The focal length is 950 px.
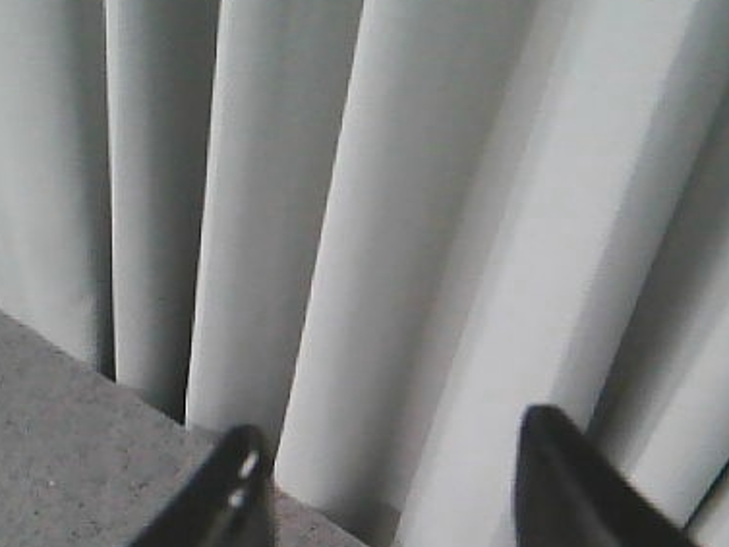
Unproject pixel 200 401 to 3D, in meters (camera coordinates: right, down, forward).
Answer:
(-0.118, 0.091, 0.691)

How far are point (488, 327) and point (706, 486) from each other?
0.443 feet

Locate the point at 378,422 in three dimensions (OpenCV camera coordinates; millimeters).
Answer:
(9, 96, 623)

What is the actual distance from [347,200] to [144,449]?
26.7 centimetres

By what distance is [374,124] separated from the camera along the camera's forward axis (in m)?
0.475

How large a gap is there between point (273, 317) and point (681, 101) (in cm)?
33.2

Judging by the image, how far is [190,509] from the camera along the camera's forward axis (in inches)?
3.58

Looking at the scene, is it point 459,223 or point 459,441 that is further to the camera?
point 459,441

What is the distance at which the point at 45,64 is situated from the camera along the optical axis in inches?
23.67

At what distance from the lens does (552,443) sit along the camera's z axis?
0.103 meters

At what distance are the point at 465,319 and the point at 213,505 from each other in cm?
46.1

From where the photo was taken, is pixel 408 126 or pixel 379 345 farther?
pixel 379 345

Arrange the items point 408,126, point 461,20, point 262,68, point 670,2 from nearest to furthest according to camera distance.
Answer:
point 670,2 < point 461,20 < point 408,126 < point 262,68

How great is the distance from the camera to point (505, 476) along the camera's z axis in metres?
0.537

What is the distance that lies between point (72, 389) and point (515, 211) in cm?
37.5

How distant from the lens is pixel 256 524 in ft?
0.343

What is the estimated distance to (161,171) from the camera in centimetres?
61.3

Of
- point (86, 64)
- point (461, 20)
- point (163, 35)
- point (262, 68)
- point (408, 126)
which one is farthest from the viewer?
point (86, 64)

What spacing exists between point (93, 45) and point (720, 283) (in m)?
0.403

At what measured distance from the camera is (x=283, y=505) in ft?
2.126

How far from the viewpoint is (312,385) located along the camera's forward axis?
59.8 centimetres

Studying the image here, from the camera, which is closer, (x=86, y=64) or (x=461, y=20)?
(x=461, y=20)

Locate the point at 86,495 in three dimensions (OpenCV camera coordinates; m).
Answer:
(-0.179, 0.143, 0.629)
